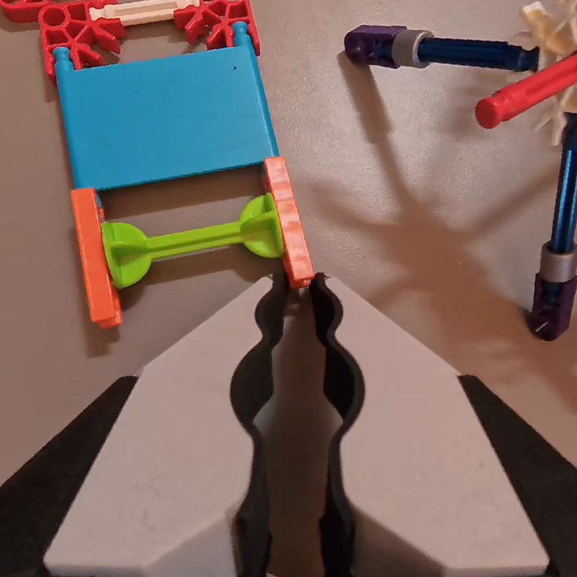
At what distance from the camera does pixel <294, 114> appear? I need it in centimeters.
The estimated depth of pixel <294, 114> from the camera is 16.9 cm.
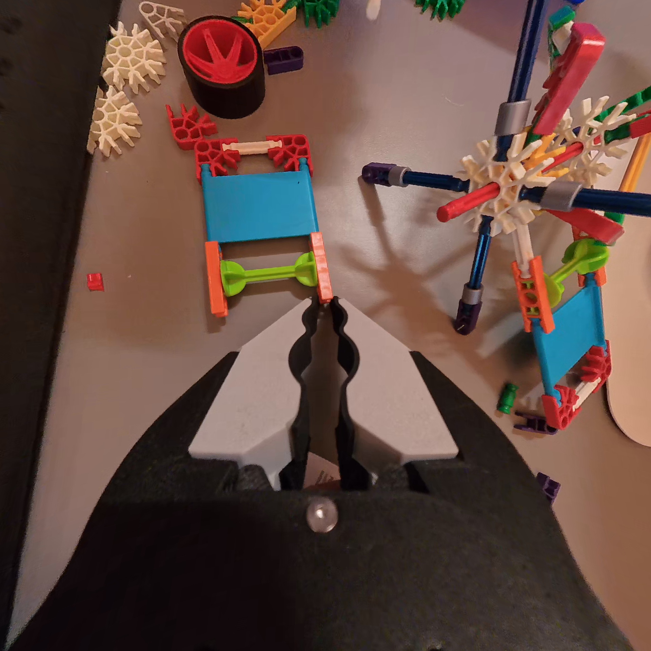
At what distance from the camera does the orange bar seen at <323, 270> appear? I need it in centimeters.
The estimated depth of the orange bar seen at <323, 270> from the camera is 14.6 cm.
